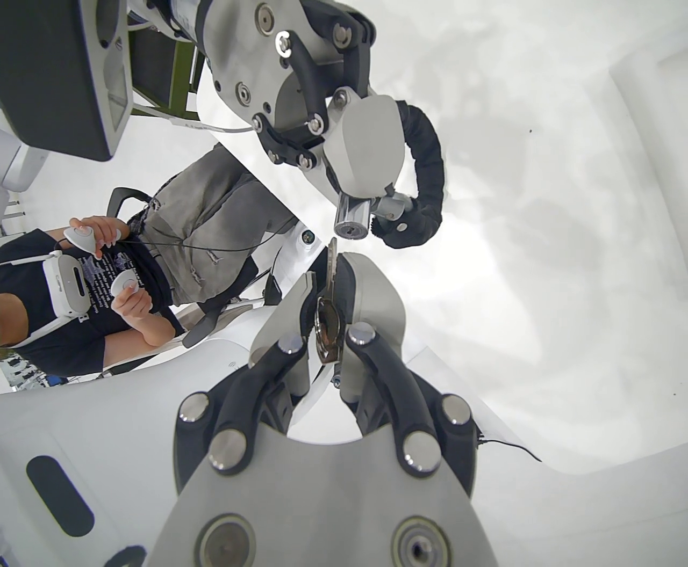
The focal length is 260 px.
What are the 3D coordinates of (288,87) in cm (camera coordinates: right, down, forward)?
(-2.2, -9.3, 12.4)

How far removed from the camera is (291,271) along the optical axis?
928mm

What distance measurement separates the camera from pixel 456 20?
0.27 m

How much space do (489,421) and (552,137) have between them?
1.29 meters

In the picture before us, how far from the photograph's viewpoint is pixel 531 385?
1.223 ft

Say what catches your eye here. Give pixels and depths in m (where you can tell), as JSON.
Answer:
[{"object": "keyhole", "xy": [351, 231], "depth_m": 0.139}, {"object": "key", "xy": [331, 262]}]

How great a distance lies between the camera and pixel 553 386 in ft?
1.17

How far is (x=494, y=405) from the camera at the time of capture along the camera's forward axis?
1.365 ft

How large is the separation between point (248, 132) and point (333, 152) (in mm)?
450

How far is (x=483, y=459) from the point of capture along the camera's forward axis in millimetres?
1224

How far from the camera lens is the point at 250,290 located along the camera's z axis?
3.944 ft

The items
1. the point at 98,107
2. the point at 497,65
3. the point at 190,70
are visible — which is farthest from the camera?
the point at 190,70

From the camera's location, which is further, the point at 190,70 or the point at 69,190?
the point at 69,190

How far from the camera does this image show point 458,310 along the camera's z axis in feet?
1.29

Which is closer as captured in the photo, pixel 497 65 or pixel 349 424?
pixel 497 65

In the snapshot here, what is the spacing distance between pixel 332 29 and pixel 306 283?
0.359 feet

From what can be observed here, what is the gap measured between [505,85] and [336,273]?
12.99 inches

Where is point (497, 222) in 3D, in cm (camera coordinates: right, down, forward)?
(21.6, -6.9, 32.6)
